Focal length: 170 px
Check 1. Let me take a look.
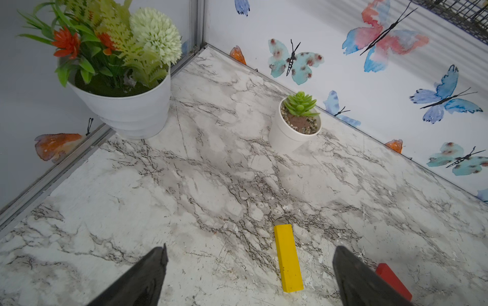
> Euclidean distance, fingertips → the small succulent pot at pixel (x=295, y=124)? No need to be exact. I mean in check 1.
Around 0.27 m to the small succulent pot at pixel (x=295, y=124).
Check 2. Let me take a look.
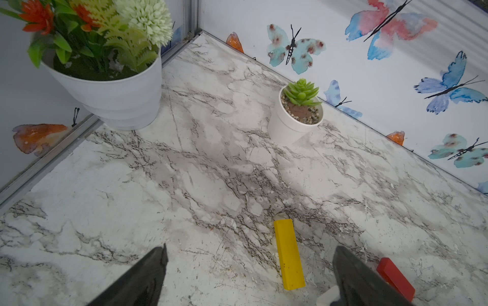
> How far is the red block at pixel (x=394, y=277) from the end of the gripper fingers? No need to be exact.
It's 0.36 m.
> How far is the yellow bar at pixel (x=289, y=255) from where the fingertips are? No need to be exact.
Around 0.21 m to the yellow bar at pixel (x=289, y=255).
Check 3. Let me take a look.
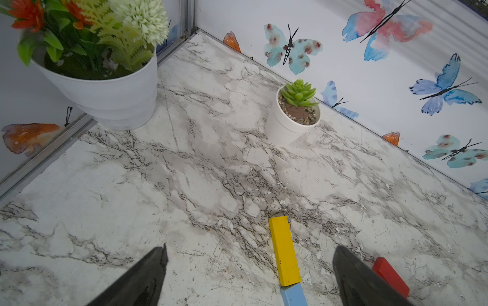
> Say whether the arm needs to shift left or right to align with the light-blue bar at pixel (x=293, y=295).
Right, that's it.
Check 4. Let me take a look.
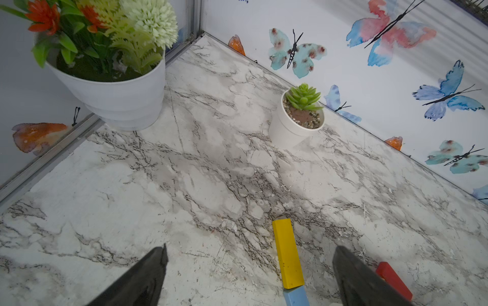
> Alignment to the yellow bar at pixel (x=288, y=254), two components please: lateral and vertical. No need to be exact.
0.07 m to the right and 0.16 m down should do it.
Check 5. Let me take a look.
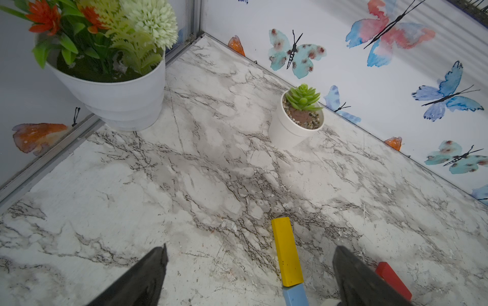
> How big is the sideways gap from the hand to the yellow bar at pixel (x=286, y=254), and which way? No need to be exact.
About 0.06 m to the right.
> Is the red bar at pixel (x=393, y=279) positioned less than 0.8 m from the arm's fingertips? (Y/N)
Y
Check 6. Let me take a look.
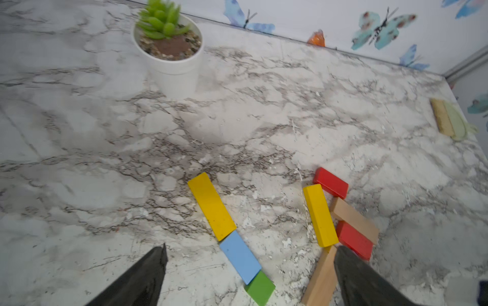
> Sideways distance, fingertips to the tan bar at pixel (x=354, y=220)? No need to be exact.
It comes to 0.18 m to the right.
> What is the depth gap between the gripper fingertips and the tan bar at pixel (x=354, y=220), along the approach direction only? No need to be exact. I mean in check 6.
0.15 m more.
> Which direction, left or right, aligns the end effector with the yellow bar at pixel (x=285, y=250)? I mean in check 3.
Right.
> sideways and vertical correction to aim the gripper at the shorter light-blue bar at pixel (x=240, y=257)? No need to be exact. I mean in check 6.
Jog 0.01 m to the left and 0.13 m down.
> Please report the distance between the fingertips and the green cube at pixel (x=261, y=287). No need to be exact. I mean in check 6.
Estimated at 0.17 m.
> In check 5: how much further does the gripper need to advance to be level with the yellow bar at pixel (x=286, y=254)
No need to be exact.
0.11 m from the fingertips.
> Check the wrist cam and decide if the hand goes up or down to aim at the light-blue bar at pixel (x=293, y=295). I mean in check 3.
Move the hand down.
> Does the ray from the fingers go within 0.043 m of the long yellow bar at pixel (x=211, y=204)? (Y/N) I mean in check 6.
N
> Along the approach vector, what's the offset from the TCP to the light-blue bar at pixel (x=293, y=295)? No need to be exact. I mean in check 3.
0.07 m along the approach axis.
